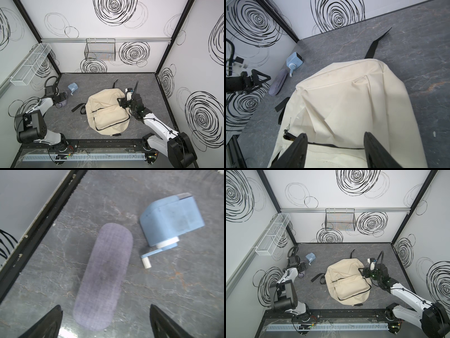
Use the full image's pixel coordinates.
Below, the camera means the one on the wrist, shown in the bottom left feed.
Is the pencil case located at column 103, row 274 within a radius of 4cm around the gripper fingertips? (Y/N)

N.

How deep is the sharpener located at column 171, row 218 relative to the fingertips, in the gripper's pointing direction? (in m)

0.093m.

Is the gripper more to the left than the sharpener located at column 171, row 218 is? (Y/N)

Y.

